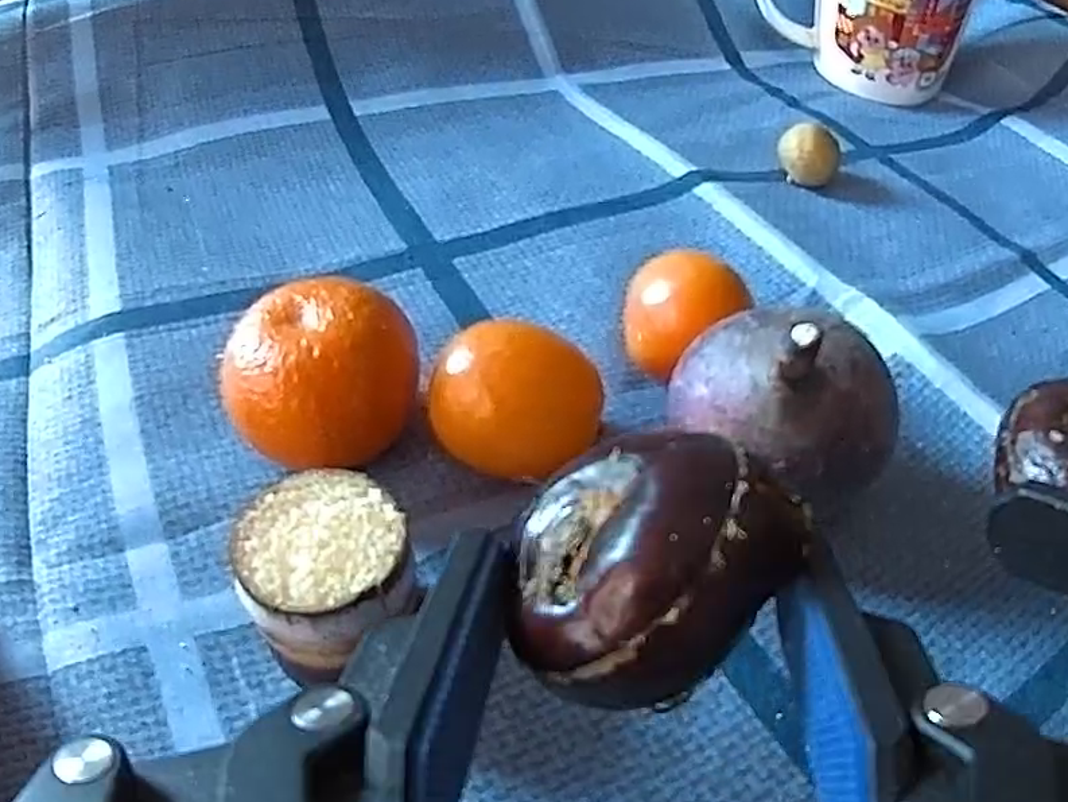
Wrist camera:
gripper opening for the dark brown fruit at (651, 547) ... 4 cm
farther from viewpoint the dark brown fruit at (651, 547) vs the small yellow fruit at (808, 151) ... the small yellow fruit
